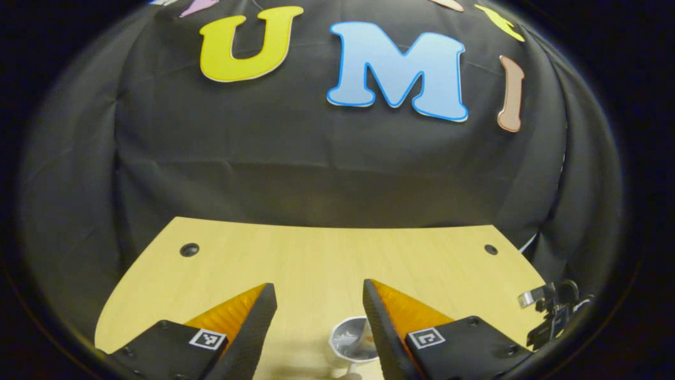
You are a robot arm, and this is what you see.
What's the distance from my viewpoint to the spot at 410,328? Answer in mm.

73

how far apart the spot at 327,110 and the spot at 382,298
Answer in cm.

48.3

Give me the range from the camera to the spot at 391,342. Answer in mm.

64

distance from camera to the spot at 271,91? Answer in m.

0.450

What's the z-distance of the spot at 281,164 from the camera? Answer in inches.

20.4

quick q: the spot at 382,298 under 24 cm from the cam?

Yep.

